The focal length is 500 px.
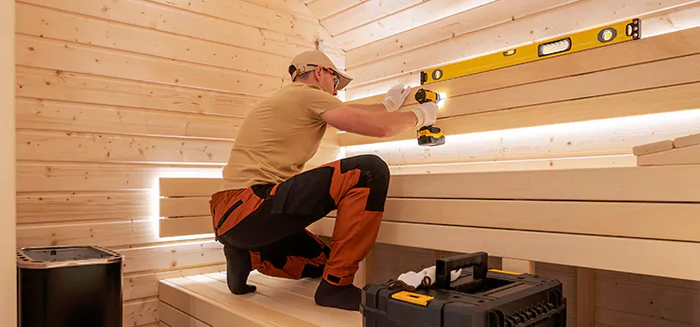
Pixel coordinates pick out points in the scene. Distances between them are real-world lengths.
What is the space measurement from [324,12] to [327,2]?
0.10 m

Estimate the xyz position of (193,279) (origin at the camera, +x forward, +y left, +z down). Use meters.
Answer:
(2.59, 0.81, 0.60)

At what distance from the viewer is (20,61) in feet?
7.37

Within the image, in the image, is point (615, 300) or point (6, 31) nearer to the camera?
point (6, 31)

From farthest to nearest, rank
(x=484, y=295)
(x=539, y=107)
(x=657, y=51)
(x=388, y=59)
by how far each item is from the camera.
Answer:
1. (x=388, y=59)
2. (x=539, y=107)
3. (x=657, y=51)
4. (x=484, y=295)

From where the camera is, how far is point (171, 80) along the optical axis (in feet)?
8.83

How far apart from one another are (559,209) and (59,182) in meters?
2.14

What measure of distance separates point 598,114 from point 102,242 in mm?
2373

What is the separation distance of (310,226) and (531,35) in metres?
1.44

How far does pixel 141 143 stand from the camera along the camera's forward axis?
257cm

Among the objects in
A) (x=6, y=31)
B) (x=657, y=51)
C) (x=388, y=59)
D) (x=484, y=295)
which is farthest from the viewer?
(x=388, y=59)

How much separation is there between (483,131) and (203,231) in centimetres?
160

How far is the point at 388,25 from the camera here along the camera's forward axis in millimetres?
3150

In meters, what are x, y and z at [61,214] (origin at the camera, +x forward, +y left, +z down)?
(2.33, 1.34, 0.24)

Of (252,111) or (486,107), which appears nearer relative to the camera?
(252,111)

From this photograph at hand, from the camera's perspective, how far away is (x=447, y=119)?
2.76 m

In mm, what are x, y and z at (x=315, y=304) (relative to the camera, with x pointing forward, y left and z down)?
(1972, 137, 552)

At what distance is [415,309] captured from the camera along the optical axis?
1222 millimetres

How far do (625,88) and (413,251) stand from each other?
4.80ft

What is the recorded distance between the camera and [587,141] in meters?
2.28

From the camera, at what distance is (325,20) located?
3.38m

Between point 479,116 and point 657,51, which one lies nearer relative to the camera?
point 657,51

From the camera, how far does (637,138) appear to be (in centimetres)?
213
